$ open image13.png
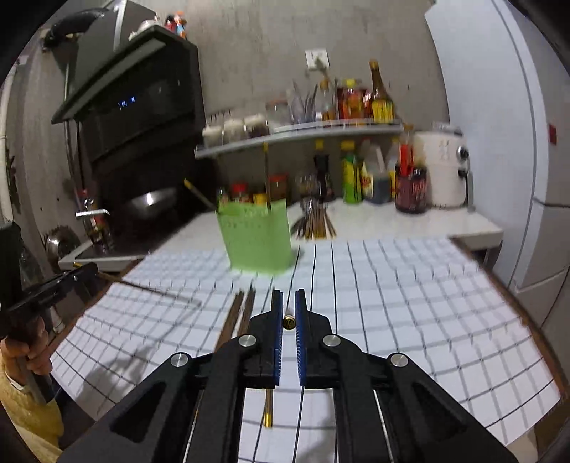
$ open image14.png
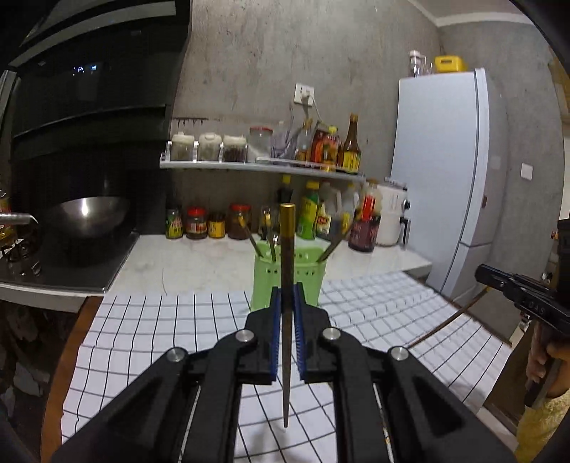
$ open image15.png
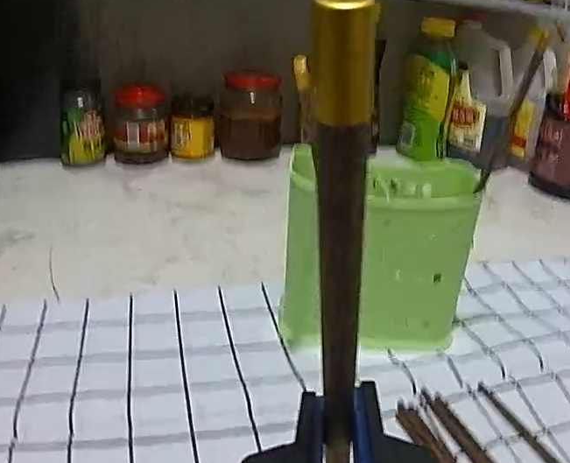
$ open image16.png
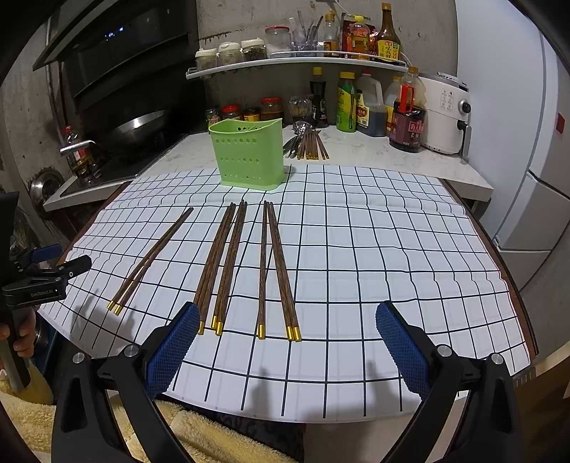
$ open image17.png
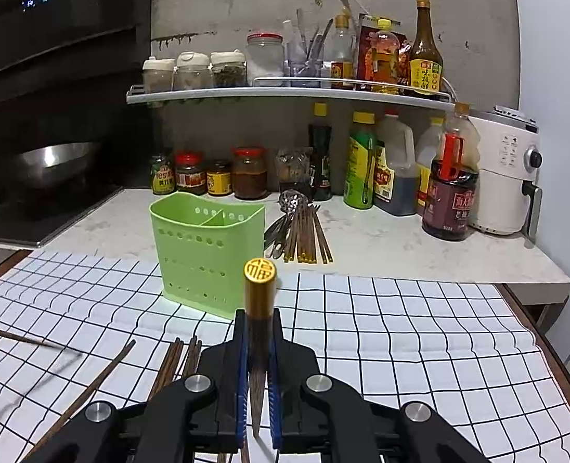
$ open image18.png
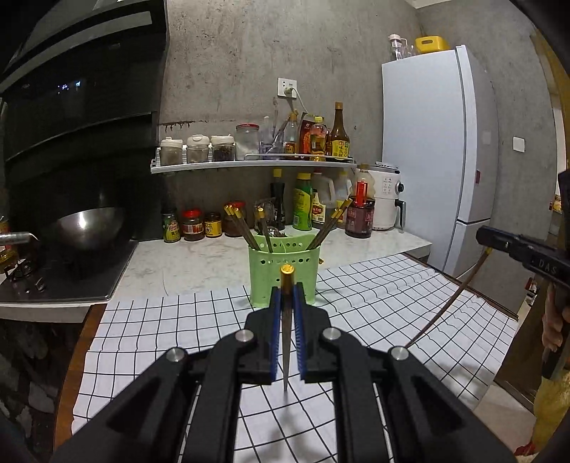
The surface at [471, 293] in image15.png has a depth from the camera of 19.4 inches.
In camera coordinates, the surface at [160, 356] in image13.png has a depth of 10.5 inches.
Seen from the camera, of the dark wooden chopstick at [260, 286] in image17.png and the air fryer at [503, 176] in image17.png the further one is the air fryer.
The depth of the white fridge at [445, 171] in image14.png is 29.2 inches.
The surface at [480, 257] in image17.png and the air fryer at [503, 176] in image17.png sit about 8.0 inches from each other.
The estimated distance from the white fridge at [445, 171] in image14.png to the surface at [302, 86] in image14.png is 28.4 inches.
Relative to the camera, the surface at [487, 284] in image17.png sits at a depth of 19.2 inches.
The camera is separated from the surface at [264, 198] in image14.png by 34.6 inches.
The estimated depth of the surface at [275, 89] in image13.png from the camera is 28.8 inches.
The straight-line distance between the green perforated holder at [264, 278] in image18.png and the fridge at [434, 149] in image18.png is 35.5 inches.
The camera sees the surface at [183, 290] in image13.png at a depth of 16.8 inches.
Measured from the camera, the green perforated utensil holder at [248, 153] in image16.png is 15.5 inches away.
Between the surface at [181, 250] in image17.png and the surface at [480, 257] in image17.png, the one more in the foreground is the surface at [181, 250] in image17.png.
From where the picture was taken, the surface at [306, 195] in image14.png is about 34.9 inches away.
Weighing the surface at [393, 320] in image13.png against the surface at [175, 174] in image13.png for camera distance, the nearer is the surface at [393, 320] in image13.png.
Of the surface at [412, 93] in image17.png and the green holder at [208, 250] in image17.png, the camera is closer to the green holder at [208, 250] in image17.png.
